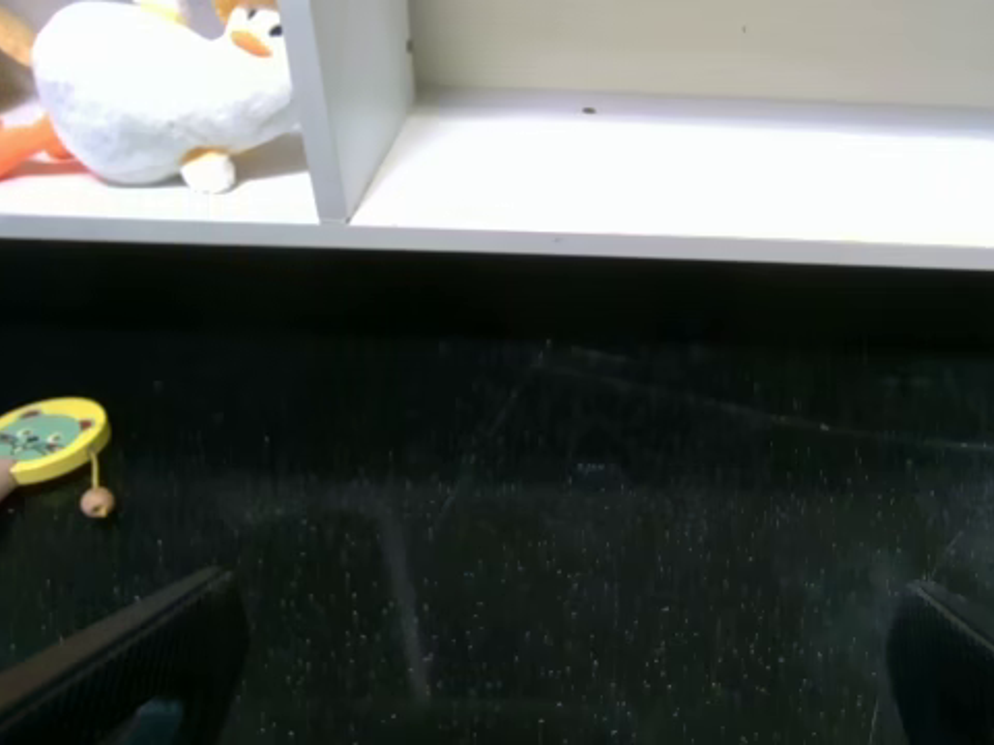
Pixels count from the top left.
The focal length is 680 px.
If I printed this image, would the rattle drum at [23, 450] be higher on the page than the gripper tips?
Yes.
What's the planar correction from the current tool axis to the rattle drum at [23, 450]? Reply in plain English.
You'd move 0.236 meters left and 0.089 meters down.
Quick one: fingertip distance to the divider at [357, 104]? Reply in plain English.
Distance is 0.276 meters.
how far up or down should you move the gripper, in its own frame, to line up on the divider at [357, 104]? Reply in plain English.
The gripper's vertical error to the divider at [357, 104], expressed in its own frame, is 0.038 meters up.
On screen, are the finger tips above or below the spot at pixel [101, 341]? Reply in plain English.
In the photo, the finger tips are below the spot at pixel [101, 341].
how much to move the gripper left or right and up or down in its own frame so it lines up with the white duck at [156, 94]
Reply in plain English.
It's 0.177 meters left and 0.045 meters up in the gripper's frame.
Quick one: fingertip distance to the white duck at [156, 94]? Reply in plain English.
Distance is 0.292 meters.
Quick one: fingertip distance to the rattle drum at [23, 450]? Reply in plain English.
Distance is 0.299 meters.
